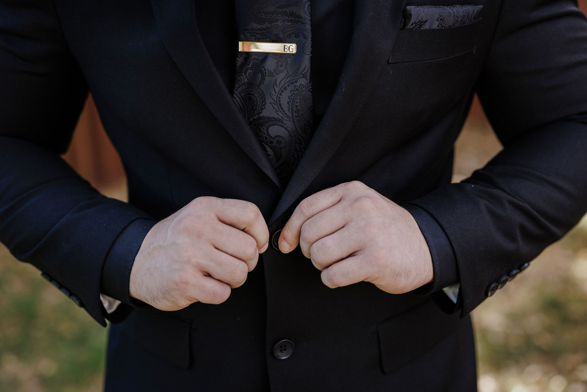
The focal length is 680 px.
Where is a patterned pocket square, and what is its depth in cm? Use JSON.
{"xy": [438, 16], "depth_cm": 68.6}
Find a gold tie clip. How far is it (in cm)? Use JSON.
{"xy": [267, 47], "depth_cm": 67.8}
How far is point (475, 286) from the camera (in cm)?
71.6
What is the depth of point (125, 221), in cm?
70.8
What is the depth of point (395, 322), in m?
0.768
